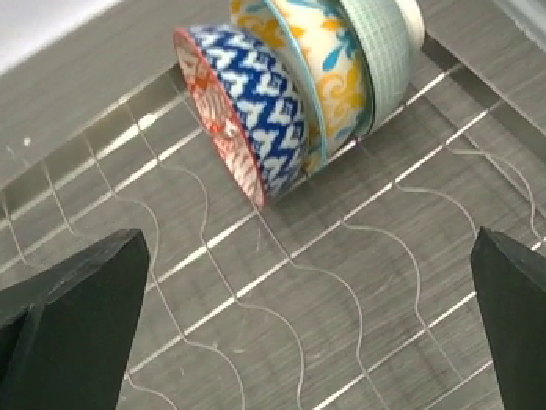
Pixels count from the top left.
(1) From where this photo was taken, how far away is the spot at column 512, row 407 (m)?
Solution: Roughly 0.122 m.
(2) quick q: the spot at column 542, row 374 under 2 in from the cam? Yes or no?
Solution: No.
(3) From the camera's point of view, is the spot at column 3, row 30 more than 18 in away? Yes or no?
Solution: Yes.
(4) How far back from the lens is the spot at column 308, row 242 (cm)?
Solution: Roughly 41.5 cm.
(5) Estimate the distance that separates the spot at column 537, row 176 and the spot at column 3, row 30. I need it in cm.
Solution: Roughly 52.2 cm.
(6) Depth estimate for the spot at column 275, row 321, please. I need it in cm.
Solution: Roughly 39.9 cm.
